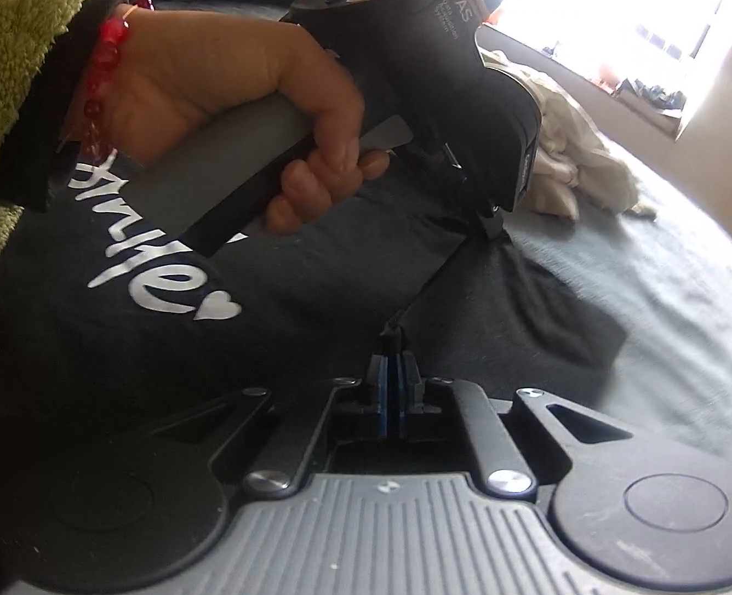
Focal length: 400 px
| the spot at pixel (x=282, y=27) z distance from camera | 12 centimetres |
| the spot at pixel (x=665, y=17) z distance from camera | 138 centimetres |
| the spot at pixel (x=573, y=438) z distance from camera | 7 centimetres |
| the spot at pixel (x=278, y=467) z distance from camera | 6 centimetres |
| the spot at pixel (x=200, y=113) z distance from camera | 13 centimetres |
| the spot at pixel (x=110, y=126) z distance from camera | 12 centimetres |
